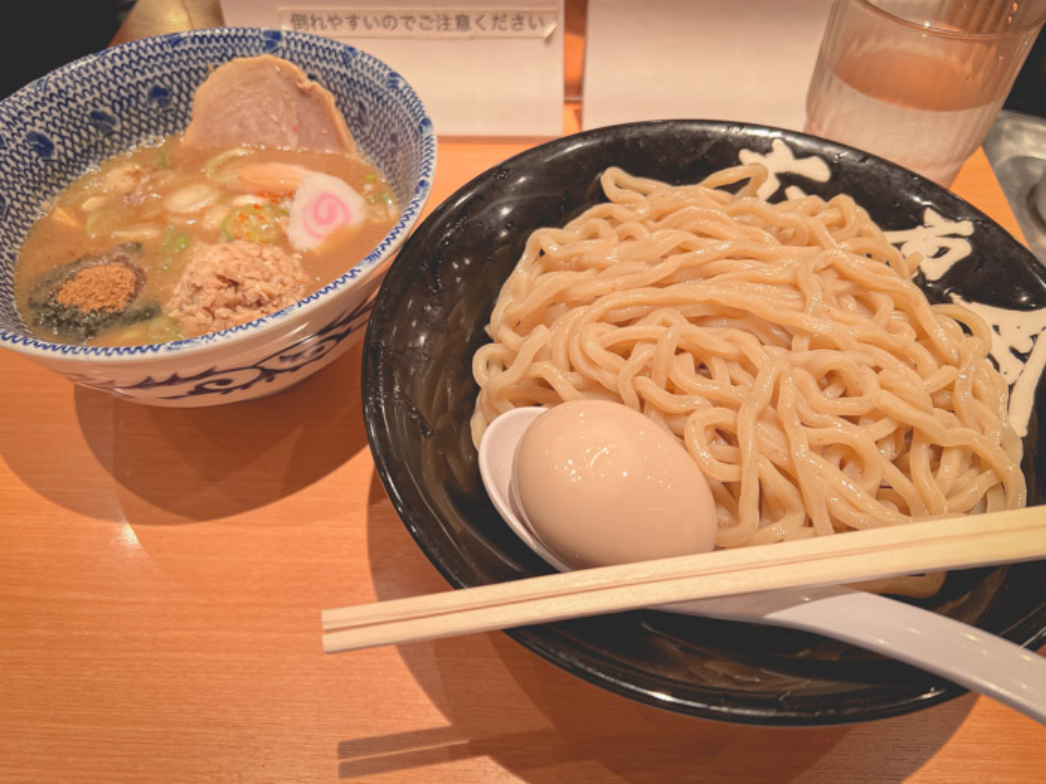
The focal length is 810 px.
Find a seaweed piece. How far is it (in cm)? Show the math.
Pixel: (91, 294)
Opposite edges: (33, 314), (144, 278)
Apparent size = √((144 - 33)² + (314 - 278)²) = 117 px
Real size ≈ 3.7 cm
Depth = focal length · real size / apparent size = 810 · 3.7 / 117 = 25.6 cm
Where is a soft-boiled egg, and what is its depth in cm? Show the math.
Pixel: (610, 487)
Opposite edges: (517, 448), (715, 530)
Apparent size = √((715 - 517)² + (530 - 448)²) = 214 px
Real size ≈ 5.4 cm
Depth = focal length · real size / apparent size = 810 · 5.4 / 214 = 20.4 cm
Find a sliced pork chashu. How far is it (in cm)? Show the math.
Pixel: (266, 109)
Opposite edges: (193, 99), (344, 120)
Apparent size = √((344 - 193)² + (120 - 99)²) = 152 px
Real size ≈ 5.6 cm
Depth = focal length · real size / apparent size = 810 · 5.6 / 152 = 29.8 cm
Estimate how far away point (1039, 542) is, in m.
0.180
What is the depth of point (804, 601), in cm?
19.0
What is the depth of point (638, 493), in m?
0.202
